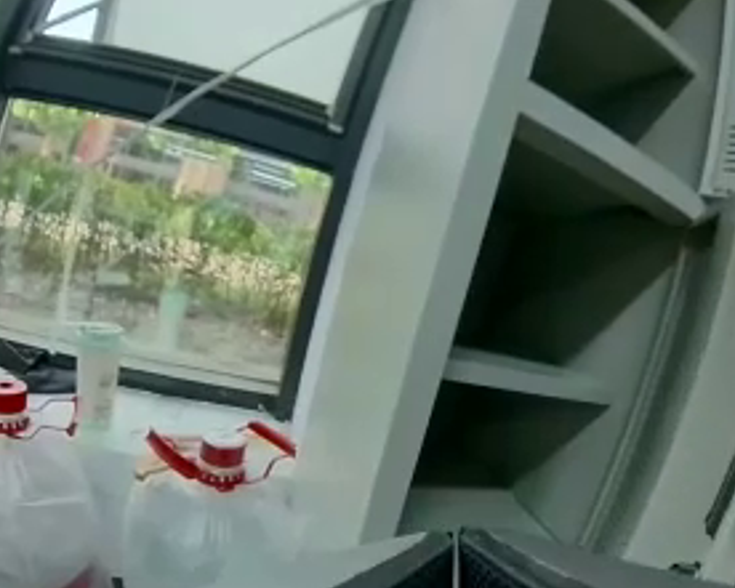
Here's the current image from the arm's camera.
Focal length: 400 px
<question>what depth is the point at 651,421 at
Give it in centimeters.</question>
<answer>~35.0 cm</answer>
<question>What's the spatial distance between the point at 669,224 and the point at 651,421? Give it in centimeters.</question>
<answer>~23.0 cm</answer>
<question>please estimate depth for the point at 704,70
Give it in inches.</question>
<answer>~14.6 in</answer>
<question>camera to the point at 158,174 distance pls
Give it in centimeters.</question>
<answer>~91.3 cm</answer>
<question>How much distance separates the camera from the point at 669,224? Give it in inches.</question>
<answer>~15.1 in</answer>
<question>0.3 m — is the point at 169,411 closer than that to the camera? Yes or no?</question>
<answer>No</answer>
